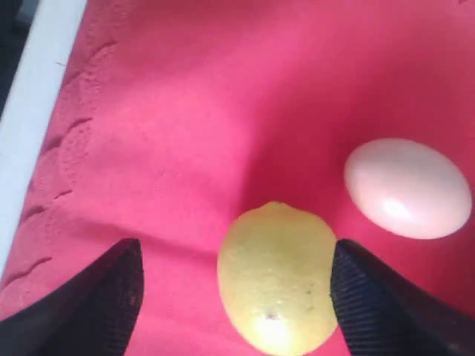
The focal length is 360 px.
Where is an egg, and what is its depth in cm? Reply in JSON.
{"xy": [408, 188], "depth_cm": 15.8}
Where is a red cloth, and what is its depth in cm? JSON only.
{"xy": [205, 110], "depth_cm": 18.5}
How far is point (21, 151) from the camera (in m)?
0.191
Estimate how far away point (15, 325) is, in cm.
6.9
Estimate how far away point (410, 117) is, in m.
0.189
